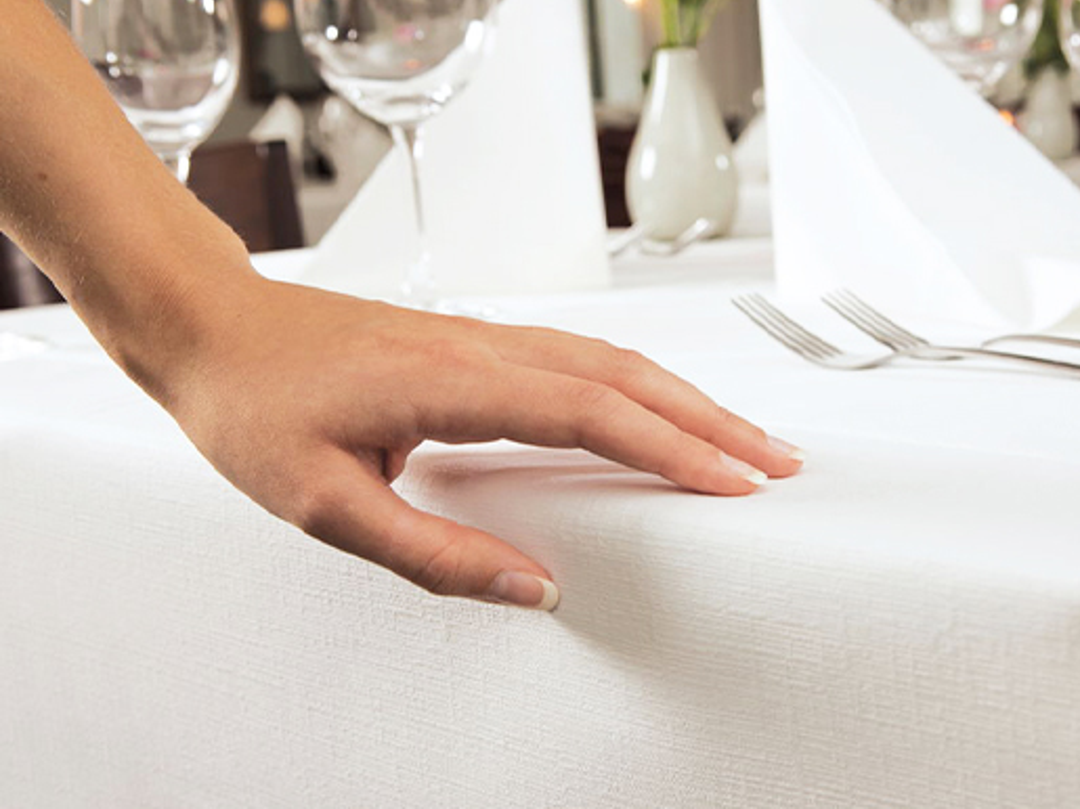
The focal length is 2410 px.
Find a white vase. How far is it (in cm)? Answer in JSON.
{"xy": [680, 154], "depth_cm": 184.0}
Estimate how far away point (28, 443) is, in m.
1.216
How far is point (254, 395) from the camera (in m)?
0.978
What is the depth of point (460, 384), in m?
0.942
